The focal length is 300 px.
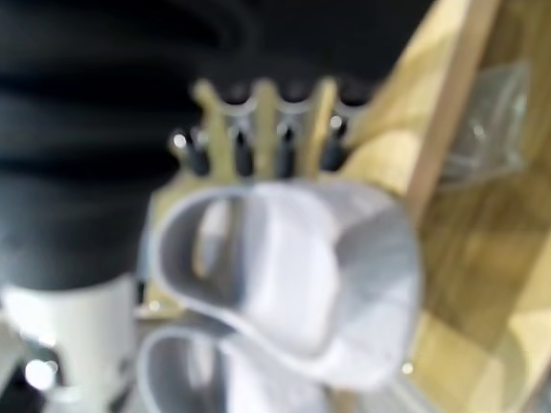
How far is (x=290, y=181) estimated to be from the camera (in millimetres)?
129

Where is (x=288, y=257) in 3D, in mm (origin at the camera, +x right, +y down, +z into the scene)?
(5, 21, 122)

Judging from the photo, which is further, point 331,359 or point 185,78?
point 331,359

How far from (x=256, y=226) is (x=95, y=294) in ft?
0.224

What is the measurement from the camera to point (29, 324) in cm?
8.3

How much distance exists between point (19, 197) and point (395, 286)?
0.116 m

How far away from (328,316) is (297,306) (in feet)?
0.045

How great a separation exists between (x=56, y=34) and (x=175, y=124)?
23 mm

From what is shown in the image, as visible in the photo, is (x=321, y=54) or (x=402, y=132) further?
(x=402, y=132)

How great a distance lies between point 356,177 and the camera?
0.559 feet

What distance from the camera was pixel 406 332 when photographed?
0.111 meters

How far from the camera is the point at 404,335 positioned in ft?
0.363

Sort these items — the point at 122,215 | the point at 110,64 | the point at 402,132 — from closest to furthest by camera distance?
the point at 110,64 → the point at 122,215 → the point at 402,132

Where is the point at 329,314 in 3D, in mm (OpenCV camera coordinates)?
(20, 41, 111)

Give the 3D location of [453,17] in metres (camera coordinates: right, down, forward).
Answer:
(0.077, -0.081, 0.139)

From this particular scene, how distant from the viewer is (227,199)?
14.6 centimetres

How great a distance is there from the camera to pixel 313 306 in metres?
0.114

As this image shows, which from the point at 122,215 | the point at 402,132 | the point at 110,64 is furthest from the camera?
the point at 402,132

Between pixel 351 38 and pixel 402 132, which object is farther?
pixel 402 132

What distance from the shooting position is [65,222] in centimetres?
6.6

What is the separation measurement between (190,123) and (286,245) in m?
0.070

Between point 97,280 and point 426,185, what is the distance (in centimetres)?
14.9

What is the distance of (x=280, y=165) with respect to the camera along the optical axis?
0.126 m
